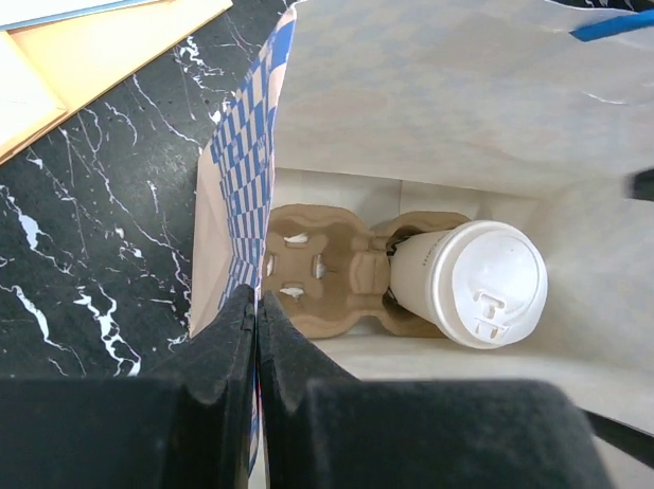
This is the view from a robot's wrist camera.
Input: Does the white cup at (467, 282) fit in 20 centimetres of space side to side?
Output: yes
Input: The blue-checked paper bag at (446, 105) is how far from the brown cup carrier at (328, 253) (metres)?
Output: Somewhere around 0.197 metres.
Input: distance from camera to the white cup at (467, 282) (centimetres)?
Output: Roughly 30.1 centimetres from the viewpoint.
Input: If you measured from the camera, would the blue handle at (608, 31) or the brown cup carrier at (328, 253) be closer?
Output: The blue handle sits closer.
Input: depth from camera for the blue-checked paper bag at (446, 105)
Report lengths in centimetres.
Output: Looks like 22.0 centimetres.
